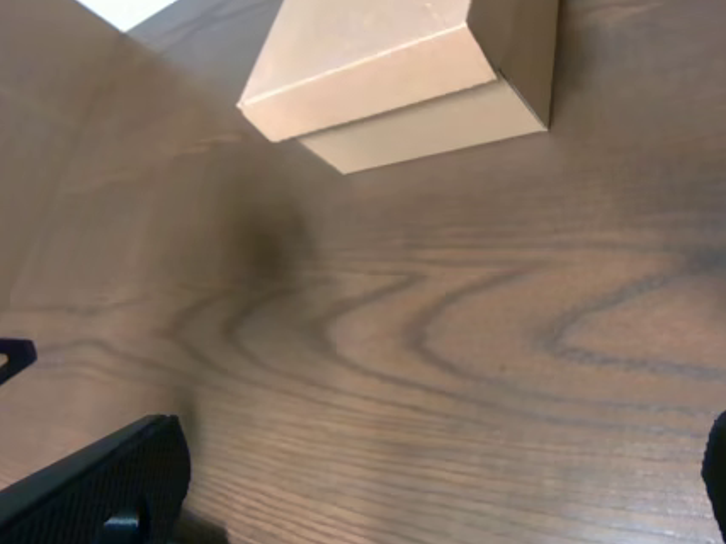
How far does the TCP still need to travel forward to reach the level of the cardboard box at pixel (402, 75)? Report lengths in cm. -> 27.0 centimeters.
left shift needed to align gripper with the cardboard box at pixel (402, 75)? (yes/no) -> Yes.
